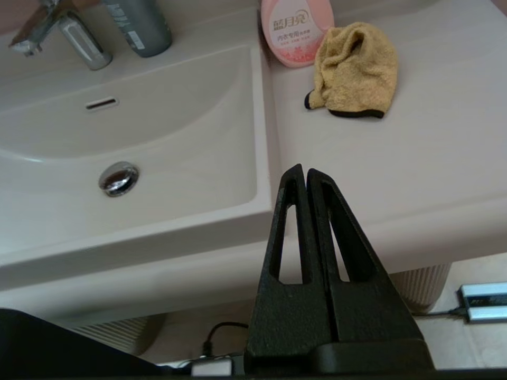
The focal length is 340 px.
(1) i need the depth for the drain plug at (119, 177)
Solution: 59.1 centimeters
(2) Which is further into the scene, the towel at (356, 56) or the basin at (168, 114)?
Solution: the basin
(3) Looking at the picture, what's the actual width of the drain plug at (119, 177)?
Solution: 6.7 centimeters
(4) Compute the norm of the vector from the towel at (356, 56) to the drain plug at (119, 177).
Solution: 43.7 centimeters
